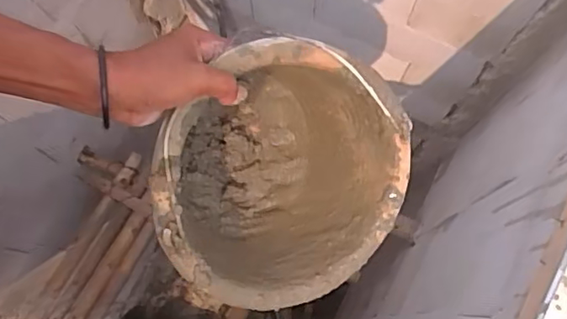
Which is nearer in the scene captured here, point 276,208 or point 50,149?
point 276,208

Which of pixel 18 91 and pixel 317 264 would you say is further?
pixel 317 264

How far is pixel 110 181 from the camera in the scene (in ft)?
7.10

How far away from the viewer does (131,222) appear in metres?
2.14

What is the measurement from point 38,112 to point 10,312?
0.97 m

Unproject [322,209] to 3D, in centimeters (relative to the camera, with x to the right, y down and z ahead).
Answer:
(4.3, 5.5, 64.3)

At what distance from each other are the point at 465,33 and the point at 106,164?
4.512ft

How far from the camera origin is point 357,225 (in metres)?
0.60

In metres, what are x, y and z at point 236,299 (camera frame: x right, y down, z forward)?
(-0.044, 0.133, 0.547)

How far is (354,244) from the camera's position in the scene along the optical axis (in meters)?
0.60

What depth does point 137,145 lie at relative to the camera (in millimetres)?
2271

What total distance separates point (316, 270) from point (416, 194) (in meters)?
2.19

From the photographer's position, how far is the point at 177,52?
43.8 centimetres

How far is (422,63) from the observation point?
1.93 metres

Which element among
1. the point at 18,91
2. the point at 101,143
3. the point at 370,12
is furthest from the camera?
the point at 101,143

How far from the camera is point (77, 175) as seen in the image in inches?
90.10

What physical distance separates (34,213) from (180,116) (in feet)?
6.24

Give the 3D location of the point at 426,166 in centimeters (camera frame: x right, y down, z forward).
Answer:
(64.8, 3.3, 265.5)

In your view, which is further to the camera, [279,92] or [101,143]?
[101,143]

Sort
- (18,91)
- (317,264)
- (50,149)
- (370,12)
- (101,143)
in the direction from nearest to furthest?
(18,91) → (317,264) → (370,12) → (50,149) → (101,143)

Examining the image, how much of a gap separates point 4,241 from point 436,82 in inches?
63.61

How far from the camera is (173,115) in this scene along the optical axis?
455mm

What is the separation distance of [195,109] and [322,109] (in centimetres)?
20.6
